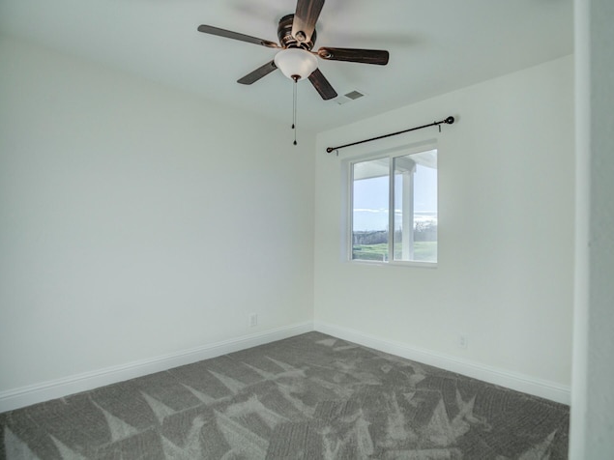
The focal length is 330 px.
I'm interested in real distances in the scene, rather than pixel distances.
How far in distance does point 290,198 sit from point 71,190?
7.14 ft

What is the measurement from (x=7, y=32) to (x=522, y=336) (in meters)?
4.29

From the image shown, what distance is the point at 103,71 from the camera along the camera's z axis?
2608mm

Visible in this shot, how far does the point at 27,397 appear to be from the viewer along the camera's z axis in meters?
2.26

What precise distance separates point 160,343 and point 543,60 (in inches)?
152

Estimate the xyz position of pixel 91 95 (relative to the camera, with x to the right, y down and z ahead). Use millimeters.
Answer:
(-1686, -1055, 2557)

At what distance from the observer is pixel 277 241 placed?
380 centimetres

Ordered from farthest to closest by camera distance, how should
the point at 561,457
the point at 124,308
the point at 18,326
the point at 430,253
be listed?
the point at 430,253, the point at 124,308, the point at 18,326, the point at 561,457

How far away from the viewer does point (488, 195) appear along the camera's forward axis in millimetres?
2748

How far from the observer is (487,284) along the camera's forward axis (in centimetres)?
274

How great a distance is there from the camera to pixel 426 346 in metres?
3.10

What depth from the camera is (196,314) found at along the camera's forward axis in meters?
3.13

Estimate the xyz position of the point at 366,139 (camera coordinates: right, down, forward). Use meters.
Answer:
(0.67, -1.01, 3.67)

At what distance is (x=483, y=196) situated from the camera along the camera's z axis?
2777 millimetres

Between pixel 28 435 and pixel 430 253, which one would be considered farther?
pixel 430 253

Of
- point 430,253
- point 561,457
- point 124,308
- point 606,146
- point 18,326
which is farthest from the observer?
point 430,253

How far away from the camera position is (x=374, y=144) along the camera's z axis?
142 inches

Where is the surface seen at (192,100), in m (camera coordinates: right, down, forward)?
(-1.09, -1.23, 3.13)

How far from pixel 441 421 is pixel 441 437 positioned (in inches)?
6.8

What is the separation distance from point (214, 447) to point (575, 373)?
79.3 inches

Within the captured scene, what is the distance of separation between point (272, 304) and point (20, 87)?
2848 millimetres

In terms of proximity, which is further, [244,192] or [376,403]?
[244,192]
